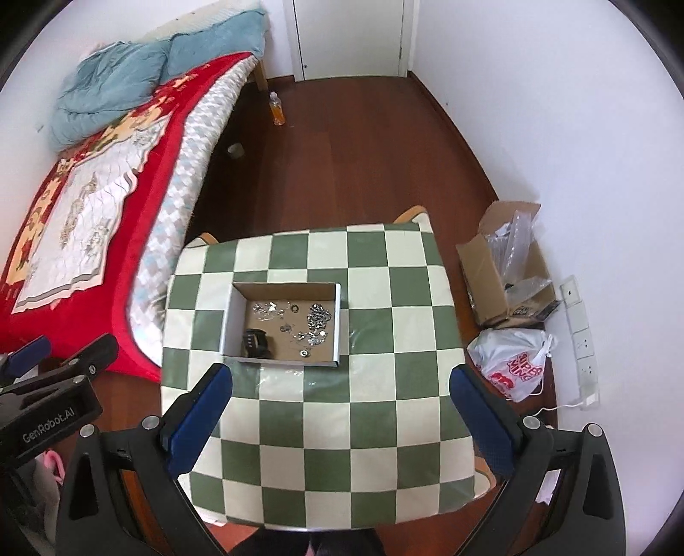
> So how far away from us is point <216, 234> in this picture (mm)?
~1062 mm
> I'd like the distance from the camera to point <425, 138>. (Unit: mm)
~1278 mm
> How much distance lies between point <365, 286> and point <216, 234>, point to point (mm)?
~871 mm
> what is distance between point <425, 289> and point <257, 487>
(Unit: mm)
~468 mm
